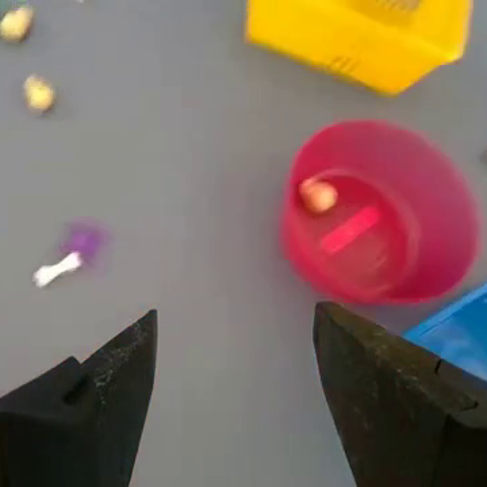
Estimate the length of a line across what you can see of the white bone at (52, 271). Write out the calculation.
True span ≈ 3.0 cm
Edge pixels: (34, 281), (79, 257)
Apparent span = √((79 - 34)² + (281 - 257)²) = 51 px
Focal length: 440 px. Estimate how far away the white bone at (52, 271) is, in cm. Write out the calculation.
Distance from the camera = focal length × true span / apparent span = 440 × 3.0 / 51 = 25.9 cm
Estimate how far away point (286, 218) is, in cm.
26.9
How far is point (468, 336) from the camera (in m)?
0.28
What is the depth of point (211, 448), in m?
0.24
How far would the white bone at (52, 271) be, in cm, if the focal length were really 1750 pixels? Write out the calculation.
Distance from the camera = focal length × true span / apparent span = 1750 × 3.0 / 51 = 102.9 cm
